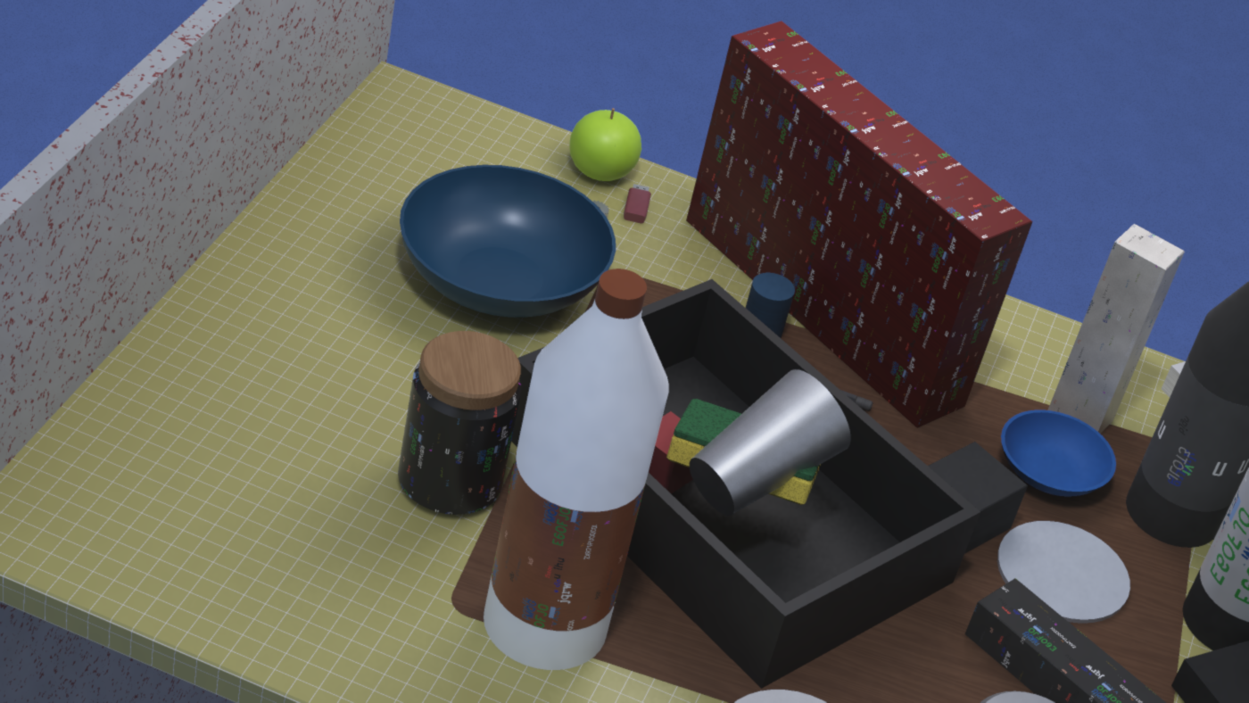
At what distance from the camera does the cylinder at (771, 300) appear? (Unit: feet) Just the number.
6.2

Give the depth of the bottle at (577, 482) relative to the camera. (Unit: feet) Just the number.
4.9

distance from camera to point (475, 459)? (Unit: feet) Just the number.
5.5

